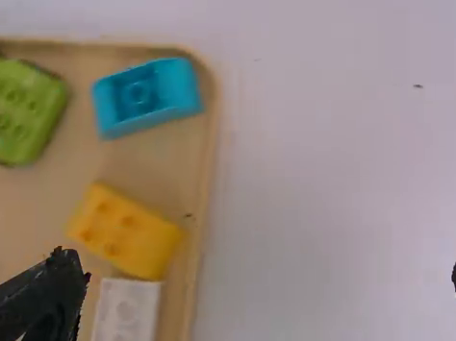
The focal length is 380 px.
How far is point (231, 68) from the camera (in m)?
0.238
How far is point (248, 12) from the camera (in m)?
0.245
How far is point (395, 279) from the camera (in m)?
0.204
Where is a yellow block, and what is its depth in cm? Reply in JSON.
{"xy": [112, 224], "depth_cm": 20.5}
